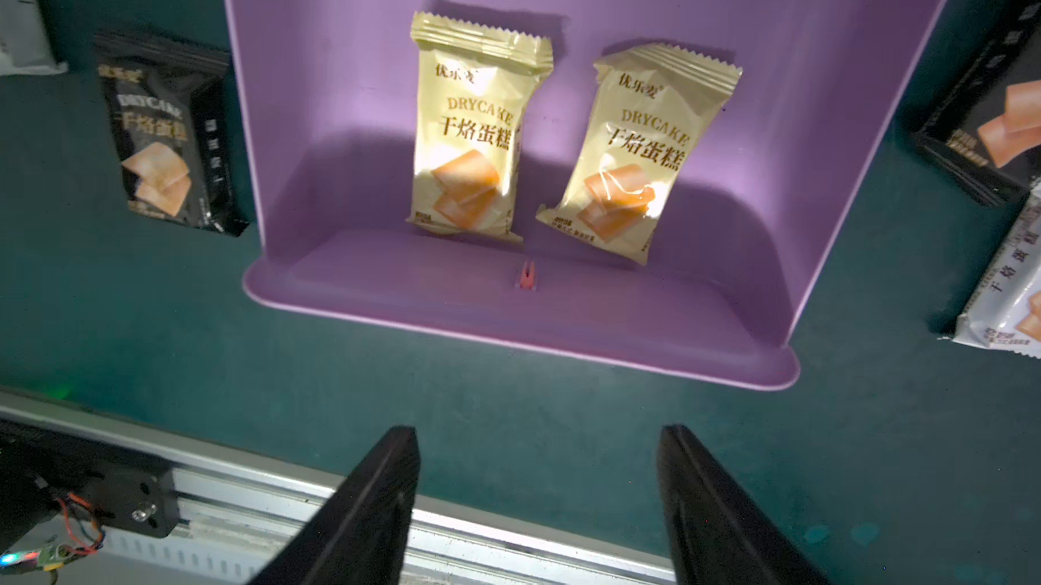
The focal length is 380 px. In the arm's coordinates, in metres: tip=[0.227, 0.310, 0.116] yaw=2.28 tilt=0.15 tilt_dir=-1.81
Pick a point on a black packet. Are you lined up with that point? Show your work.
Black packet: at (168, 137)
Where the gripper would land: (543, 268)
Offset right in the picture ≈ -0.170 m
Offset up in the picture ≈ 0.059 m
Picture right, in the arm's axes = (cos(yaw), sin(yaw)) = (cos(2.28), sin(2.28)) = (-0.651, 0.759)
Picture up, in the arm's axes = (-sin(yaw), cos(yaw)) = (-0.759, -0.651)
Move = offset right × picture right + offset up × picture up = -0.170 × (-0.651, 0.759) + 0.059 × (-0.759, -0.651) = (0.066, -0.167) m
New position = tip + move = (0.227, 0.310) + (0.066, -0.167) = (0.293, 0.143) m
Distance to move = √(0.066² + (-0.167)²) = 0.180 m
Lined up (within 0.02 m)? 0.180 ≥ 0.02, so no
